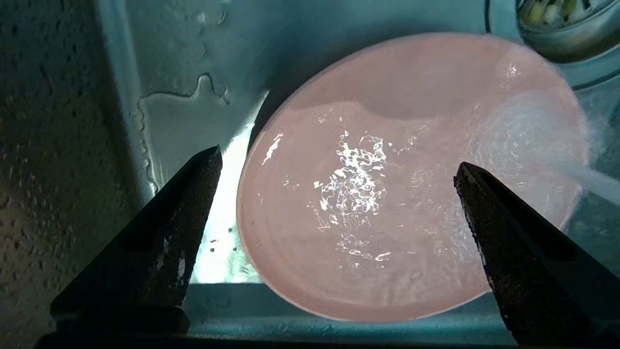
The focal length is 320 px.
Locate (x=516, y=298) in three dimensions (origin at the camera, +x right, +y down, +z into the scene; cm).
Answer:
(5.5, 3.3, 8.5)

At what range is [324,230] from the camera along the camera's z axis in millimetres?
191

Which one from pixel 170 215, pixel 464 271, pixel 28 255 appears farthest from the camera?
pixel 464 271

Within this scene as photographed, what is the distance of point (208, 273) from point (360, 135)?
5.85 inches

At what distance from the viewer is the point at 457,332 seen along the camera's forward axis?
0.897ft

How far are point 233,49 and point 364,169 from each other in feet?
0.303

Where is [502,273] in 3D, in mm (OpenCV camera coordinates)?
(55, 28, 91)

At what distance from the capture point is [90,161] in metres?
0.141

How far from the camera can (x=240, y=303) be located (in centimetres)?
24.5

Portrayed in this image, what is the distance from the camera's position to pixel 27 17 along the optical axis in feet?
0.347

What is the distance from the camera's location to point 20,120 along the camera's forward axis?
104 mm

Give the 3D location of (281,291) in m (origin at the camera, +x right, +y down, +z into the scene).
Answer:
(-0.020, 0.073, 0.201)

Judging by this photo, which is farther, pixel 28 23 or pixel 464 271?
pixel 464 271

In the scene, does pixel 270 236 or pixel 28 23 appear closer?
pixel 28 23

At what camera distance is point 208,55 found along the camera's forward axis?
0.152m

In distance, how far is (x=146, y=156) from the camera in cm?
17.1

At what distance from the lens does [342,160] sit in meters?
0.173

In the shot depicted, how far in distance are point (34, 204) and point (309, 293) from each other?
155mm

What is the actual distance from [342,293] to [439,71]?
15.1cm

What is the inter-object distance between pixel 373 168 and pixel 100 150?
5.45 inches

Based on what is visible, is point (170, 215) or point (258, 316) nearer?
point (170, 215)

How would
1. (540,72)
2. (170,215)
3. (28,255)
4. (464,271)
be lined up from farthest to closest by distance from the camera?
(464,271) → (540,72) → (28,255) → (170,215)

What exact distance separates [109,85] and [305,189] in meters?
0.108
